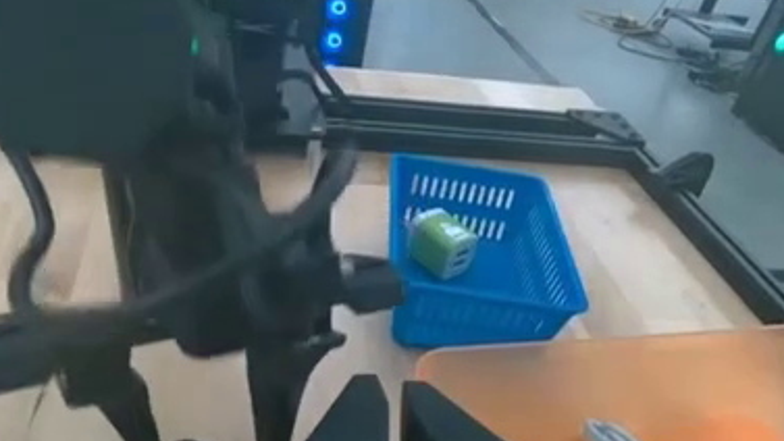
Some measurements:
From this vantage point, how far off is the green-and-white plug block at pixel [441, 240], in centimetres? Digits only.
45
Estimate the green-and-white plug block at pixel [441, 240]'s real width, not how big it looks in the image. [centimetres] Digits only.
5
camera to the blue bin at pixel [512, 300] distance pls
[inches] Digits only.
15
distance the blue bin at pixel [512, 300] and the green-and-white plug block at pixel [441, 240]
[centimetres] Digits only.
9
